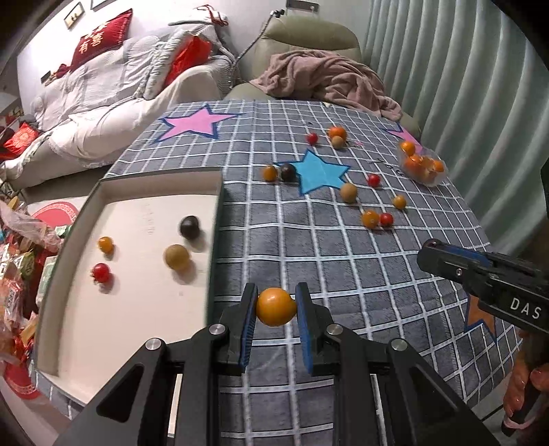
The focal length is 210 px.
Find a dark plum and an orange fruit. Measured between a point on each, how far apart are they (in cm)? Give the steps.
Dark plum: pixel (189, 227), depth: about 21.0 cm
Orange fruit: pixel (276, 306), depth: about 10.5 cm
Difference in the image plane: about 10.2 cm
Depth difference = 21.0 - 10.5 = 10.5 cm
Total distance = sqrt(difference in the image plane^2 + depth difference^2) = sqrt(10.2^2 + 10.5^2) = 14.6 cm
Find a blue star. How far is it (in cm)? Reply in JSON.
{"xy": [316, 169], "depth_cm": 33.1}
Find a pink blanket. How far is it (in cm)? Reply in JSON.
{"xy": [326, 80], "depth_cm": 78.8}
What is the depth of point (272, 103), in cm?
53.8
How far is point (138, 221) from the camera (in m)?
0.233
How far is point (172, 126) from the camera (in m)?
0.423
